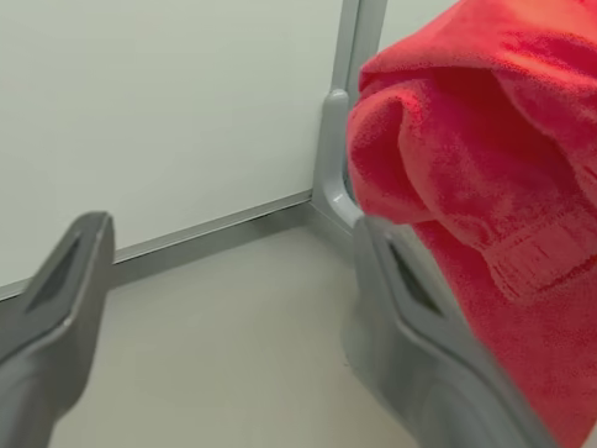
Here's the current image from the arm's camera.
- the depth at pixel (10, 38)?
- 0.496 meters
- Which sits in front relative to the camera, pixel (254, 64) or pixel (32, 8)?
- pixel (32, 8)
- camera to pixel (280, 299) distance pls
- 0.777 meters
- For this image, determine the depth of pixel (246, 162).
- 0.752 meters
